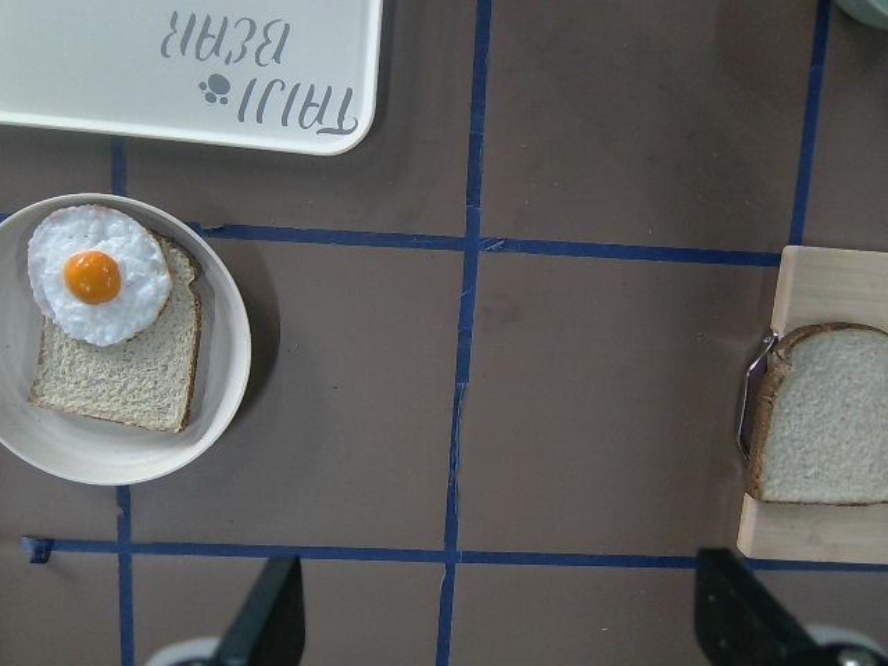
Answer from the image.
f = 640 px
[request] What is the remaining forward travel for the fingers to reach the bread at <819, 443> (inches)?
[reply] 11.9 inches
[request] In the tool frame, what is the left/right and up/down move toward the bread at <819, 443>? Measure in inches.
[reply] 10.2 inches to the right, then 2.0 inches down
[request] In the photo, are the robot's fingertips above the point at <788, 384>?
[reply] no
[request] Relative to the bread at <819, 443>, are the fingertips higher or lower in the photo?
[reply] lower
